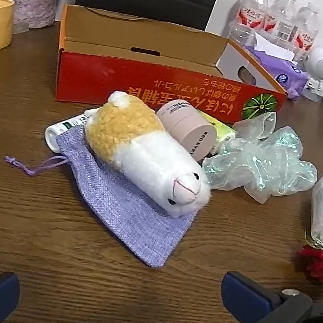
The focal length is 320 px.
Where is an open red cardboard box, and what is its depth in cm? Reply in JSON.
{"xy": [158, 79], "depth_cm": 37.8}
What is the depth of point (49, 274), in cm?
22.6
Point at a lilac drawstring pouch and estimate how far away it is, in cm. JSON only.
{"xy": [124, 203], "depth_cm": 26.2}
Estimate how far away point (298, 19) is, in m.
0.583
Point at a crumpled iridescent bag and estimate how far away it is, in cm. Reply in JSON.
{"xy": [265, 169], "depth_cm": 30.3}
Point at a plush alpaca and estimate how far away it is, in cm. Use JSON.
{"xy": [149, 156], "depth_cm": 24.6}
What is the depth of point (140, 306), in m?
0.224
